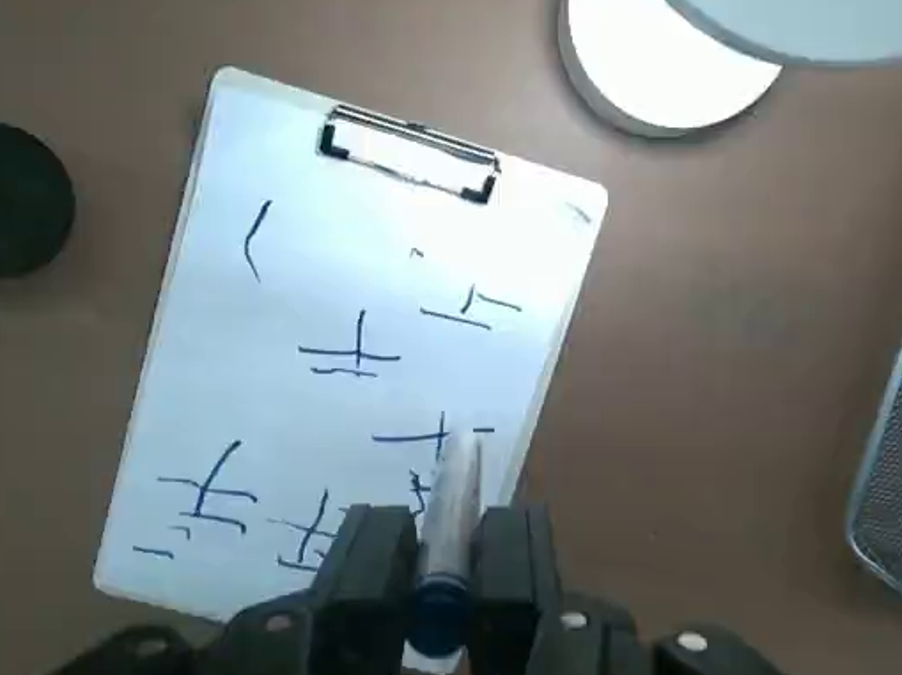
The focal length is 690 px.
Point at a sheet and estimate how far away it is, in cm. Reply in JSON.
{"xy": [365, 392], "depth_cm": 39.0}
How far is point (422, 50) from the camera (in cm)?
36.7
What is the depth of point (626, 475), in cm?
40.8
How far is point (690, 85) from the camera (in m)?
0.342
